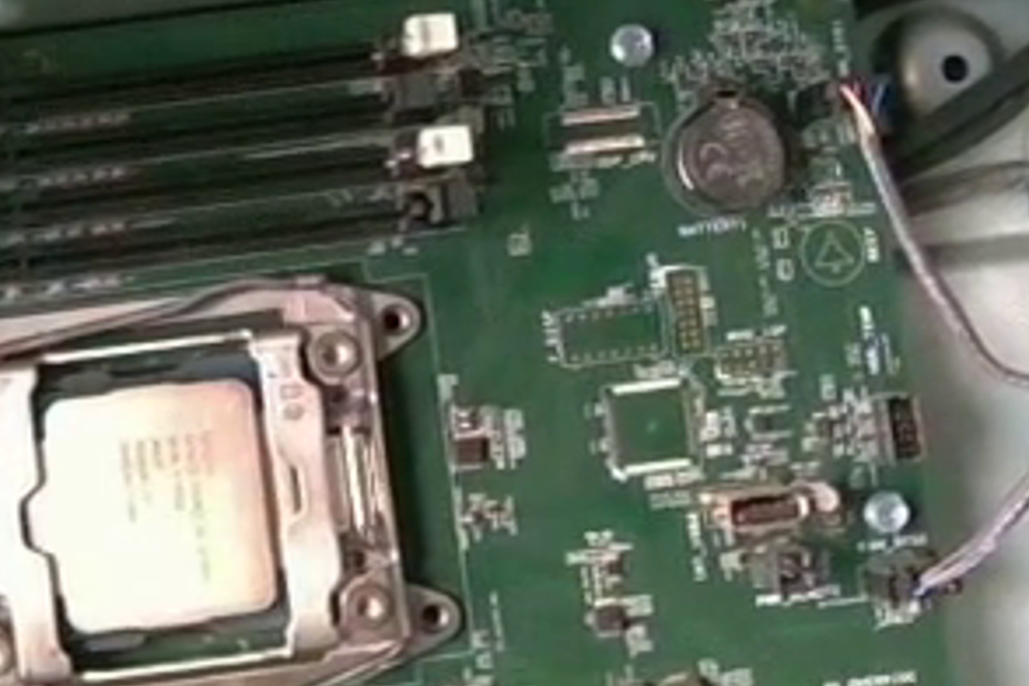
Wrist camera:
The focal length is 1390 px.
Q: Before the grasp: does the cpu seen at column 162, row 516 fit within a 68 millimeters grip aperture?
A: Yes
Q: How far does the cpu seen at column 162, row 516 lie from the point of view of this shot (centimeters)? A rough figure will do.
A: 25 centimeters
